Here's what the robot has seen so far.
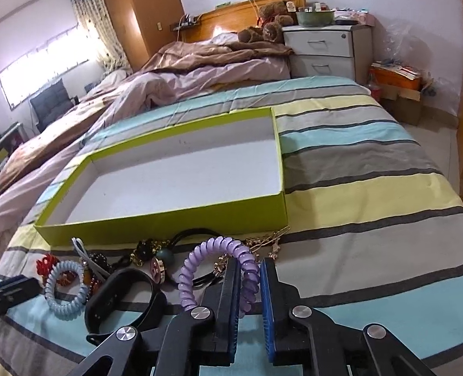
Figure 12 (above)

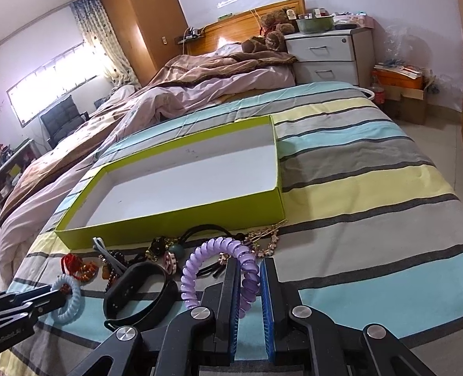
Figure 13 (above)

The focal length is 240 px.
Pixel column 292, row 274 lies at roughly 0.149 m from the camera.
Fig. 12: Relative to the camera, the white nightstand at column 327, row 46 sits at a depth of 1.011 m.
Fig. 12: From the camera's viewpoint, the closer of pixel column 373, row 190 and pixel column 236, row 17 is pixel column 373, row 190.
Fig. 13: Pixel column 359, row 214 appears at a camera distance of 0.167 m.
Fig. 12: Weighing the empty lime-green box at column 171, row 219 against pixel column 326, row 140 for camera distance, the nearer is the empty lime-green box at column 171, row 219.
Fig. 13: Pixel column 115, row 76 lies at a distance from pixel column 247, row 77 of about 2.258 m.
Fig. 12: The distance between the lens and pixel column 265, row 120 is 0.270 m.
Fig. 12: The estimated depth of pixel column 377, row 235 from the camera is 0.141 m.
